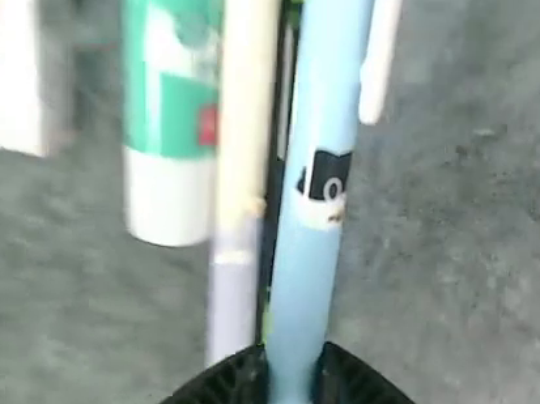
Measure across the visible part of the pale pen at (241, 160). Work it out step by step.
Real span ≈ 1.2 cm
Opposite edges: (217, 159), (267, 162)
Apparent span = sqrt((267 - 217)^2 + (162 - 159)^2) = 50 px
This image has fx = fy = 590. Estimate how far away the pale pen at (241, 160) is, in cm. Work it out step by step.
Depth = focal length * real span / apparent span = 590 * 1.2 / 50 = 14.2 cm
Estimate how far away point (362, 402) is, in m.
0.11
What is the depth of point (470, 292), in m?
0.16
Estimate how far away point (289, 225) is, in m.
0.12
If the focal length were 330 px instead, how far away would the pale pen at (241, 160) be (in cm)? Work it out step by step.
Depth = focal length * real span / apparent span = 330 * 1.2 / 50 = 7.9 cm
